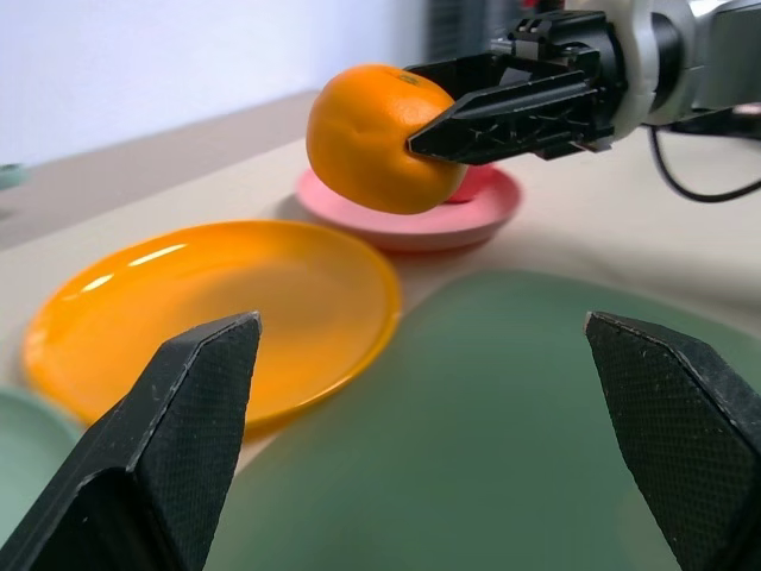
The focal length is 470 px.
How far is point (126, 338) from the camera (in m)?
0.267
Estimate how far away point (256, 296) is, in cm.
30.6
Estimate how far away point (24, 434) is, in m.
0.200
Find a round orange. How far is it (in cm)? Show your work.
Pixel: (365, 113)
Opposite edges: (366, 206), (410, 73)
Size in the image = √((410 - 366)² + (206 - 73)²) = 140 px
Actual size ≈ 6.1 cm
Distance = focal length × actual size / size in the image = 470 × 6.1 / 140 = 20.5 cm
